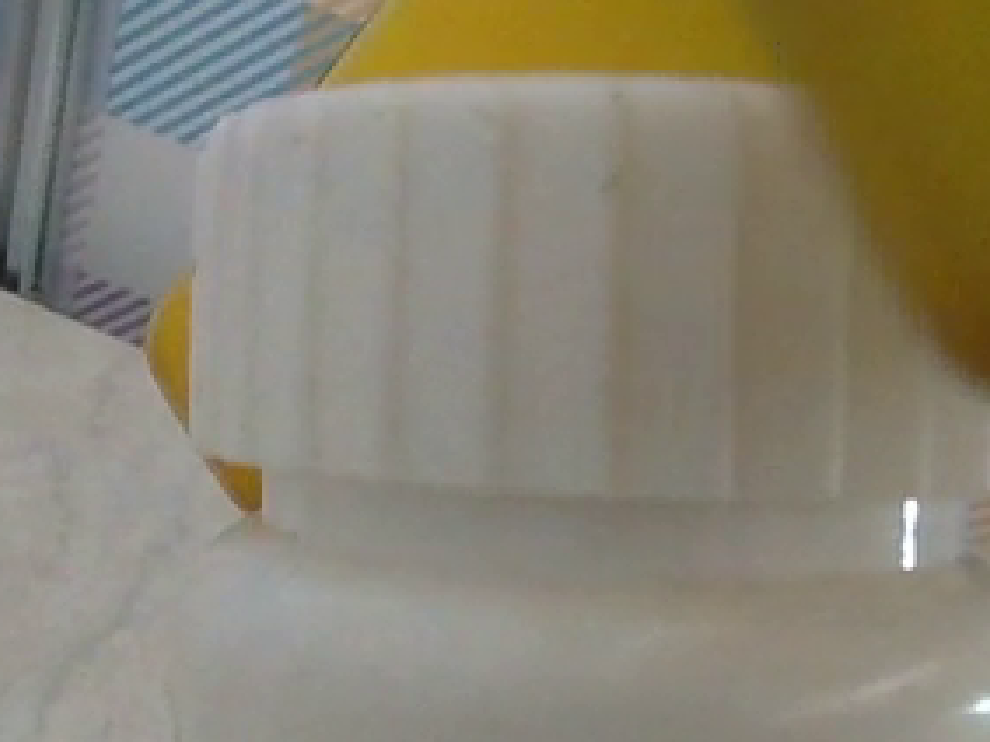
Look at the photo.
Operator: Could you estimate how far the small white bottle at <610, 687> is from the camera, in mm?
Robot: 52 millimeters.
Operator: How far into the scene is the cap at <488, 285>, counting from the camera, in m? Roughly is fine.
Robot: 0.05 meters.
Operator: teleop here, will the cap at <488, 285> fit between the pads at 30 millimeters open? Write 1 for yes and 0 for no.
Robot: 1
